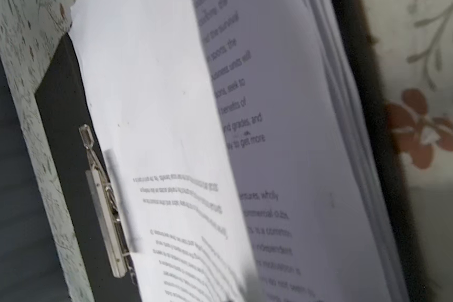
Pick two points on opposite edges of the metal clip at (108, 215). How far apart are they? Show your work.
Physical span ≈ 9.8 cm
Endpoints: (84, 124), (125, 275)
Apparent span = √((125 − 84)² + (275 − 124)²) = 156 px
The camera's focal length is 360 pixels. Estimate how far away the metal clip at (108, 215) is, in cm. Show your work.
Depth = focal length × physical span ÷ apparent span = 360 × 9.8 ÷ 156 = 22.6 cm
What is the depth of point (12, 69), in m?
0.55
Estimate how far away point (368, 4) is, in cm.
8.7
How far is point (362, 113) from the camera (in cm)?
9.0
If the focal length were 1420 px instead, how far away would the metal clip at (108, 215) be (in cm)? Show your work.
Depth = focal length × physical span ÷ apparent span = 1420 × 9.8 ÷ 156 = 89.2 cm
